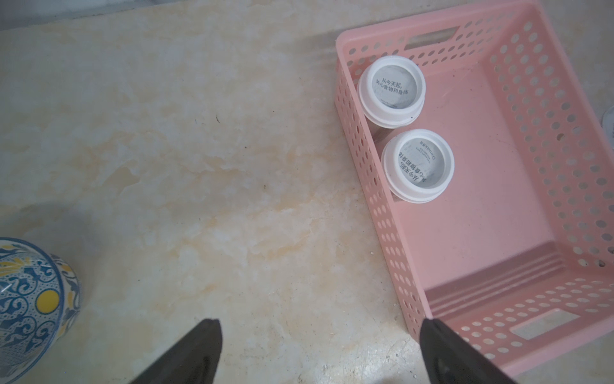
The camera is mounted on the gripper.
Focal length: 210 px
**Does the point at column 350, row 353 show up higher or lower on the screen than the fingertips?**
Lower.

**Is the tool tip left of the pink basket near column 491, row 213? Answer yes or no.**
Yes.

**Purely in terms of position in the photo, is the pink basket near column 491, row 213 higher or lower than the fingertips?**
Higher.

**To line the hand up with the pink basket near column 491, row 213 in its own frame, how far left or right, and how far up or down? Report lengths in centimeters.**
23.7 cm to the right and 5.4 cm down.

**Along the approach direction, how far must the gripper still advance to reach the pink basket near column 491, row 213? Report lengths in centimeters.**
~18.6 cm.

